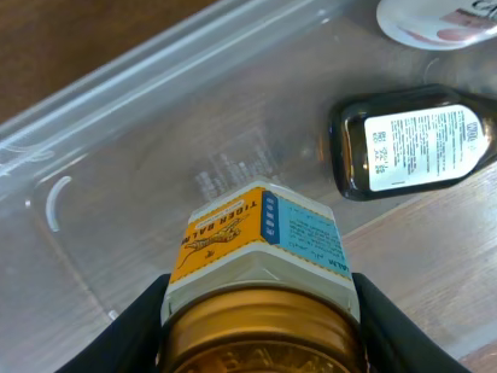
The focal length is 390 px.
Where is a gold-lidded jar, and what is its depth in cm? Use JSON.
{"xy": [250, 328], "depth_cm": 6.3}
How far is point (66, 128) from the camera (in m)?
0.206
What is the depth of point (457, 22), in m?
0.157
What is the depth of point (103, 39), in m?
0.202
